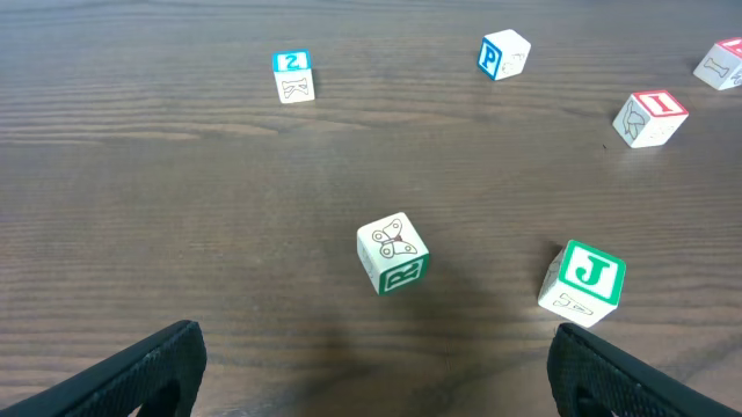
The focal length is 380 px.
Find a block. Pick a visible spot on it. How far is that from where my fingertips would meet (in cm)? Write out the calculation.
Where the fingertips would meet: at (369, 342), depth ≈ 9.5 cm
Block: at (392, 250), depth ≈ 19.9 cm
Forward = object depth - fingertip depth = 19.9 - 9.5 = 10.4 cm
Right of the fingertips ≈ 1.1 cm
Down from the fingertips ≈ -1.2 cm
Straight-line distance = sqrt(forward^2 + right^2 + down^2) = sqrt(10.4^2 + 1.1^2 + (-1.2)^2) = 10.5 cm
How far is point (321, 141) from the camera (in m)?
0.293
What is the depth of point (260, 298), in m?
0.215
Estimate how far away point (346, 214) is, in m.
0.250
